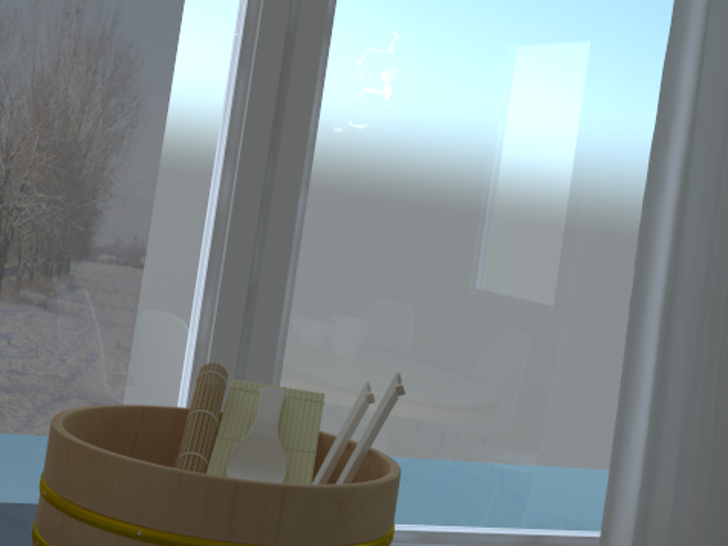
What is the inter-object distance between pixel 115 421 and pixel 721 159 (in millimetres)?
2101

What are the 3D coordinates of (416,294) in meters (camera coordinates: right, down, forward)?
(0.12, 0.05, 3.15)

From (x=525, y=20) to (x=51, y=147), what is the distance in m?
1.18

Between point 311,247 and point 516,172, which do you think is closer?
point 311,247

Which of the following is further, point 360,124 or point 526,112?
point 526,112

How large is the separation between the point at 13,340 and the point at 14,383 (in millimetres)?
87

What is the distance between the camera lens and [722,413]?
3.35m

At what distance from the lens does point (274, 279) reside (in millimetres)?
2937

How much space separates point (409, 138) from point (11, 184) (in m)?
0.92

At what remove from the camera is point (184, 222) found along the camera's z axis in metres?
2.86

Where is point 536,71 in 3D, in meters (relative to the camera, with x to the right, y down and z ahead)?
(0.41, -0.48, 3.23)

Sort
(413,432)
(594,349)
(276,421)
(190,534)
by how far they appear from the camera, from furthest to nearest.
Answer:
(594,349) → (413,432) → (276,421) → (190,534)

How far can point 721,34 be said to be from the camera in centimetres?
328

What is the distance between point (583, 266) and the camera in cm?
336

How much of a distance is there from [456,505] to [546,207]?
2.42 feet

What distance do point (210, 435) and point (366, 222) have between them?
155cm

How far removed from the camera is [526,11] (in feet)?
10.5

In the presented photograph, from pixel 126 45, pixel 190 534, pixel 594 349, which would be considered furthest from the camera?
pixel 594 349

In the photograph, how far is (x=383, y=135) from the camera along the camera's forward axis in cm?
306

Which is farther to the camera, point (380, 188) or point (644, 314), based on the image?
point (644, 314)

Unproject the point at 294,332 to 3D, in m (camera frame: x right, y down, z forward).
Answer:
(-0.15, 0.13, 3.01)

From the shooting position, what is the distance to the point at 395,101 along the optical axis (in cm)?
306

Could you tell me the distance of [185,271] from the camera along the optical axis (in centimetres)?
288
